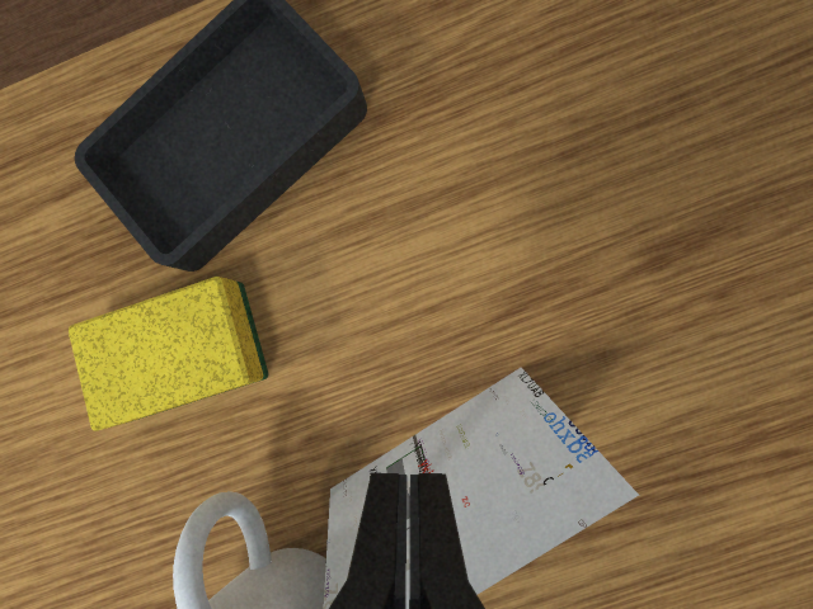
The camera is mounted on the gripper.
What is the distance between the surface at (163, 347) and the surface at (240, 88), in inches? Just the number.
5.8
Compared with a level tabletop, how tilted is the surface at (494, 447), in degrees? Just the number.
67
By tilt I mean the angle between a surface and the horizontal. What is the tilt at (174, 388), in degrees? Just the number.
0
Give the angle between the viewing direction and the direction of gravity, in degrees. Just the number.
7
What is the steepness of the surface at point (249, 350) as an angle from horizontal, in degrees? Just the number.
89
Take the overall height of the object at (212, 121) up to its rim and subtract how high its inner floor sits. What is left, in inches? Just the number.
0.7
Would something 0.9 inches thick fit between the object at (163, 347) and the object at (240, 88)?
No.
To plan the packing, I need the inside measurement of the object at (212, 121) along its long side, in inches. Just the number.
5.1
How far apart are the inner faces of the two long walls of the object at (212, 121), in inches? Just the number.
2.9
